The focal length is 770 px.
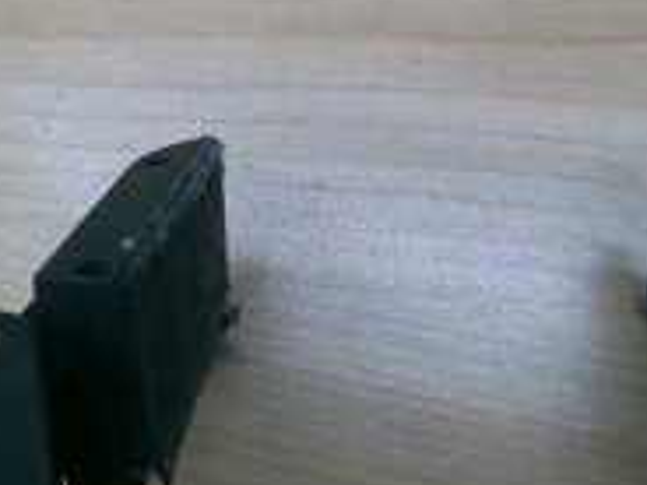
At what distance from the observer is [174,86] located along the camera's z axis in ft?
0.41

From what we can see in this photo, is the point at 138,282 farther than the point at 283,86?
No

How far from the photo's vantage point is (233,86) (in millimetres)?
124

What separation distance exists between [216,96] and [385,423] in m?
0.06

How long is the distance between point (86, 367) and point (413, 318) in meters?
0.05

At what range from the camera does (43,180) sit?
0.12m

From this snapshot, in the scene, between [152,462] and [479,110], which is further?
[479,110]

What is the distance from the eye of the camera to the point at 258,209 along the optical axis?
115 mm

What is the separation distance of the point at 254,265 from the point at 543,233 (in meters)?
0.04

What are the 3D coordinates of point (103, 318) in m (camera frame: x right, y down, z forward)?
(-0.018, 0.006, 0.065)

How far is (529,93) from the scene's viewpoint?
0.397 ft

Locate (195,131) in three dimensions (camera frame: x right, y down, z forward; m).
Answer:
(-0.020, -0.018, 0.121)

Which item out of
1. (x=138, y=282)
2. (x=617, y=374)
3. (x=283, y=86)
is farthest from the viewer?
(x=283, y=86)

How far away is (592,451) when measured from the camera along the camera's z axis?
0.10 meters

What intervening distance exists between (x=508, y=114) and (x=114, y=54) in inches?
2.60

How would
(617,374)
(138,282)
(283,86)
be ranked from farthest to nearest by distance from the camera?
(283,86) → (617,374) → (138,282)

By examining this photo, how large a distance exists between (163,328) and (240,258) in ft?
0.13

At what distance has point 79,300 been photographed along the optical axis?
2.55 inches

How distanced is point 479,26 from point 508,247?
0.135 feet

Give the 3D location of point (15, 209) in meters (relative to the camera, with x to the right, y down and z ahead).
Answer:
(-0.046, -0.005, 0.117)

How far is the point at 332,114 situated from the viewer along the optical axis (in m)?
0.12

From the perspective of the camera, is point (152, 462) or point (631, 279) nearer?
point (152, 462)

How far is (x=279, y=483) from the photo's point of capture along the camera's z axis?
10.0 cm
